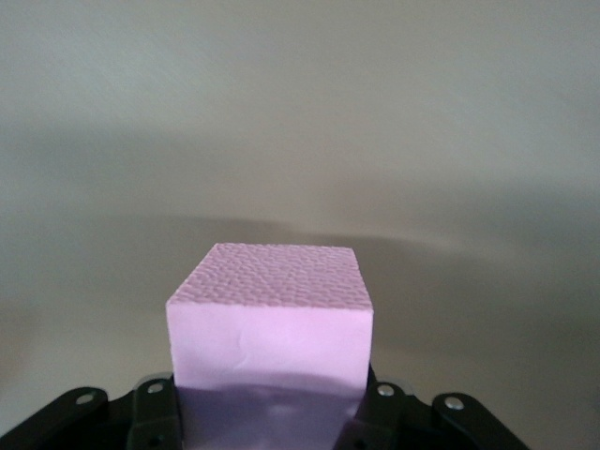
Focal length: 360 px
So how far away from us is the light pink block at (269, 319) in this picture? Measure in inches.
I'd say 4.1 in.

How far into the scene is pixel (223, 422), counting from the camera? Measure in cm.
The camera is 11.4 cm from pixel (223, 422).

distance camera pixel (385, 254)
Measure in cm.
23.7 cm, roughly.

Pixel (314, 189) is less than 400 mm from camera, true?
yes

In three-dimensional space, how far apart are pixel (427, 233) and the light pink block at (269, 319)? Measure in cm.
Looks like 15.8 cm.

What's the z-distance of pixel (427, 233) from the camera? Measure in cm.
It's about 23.2 cm away.

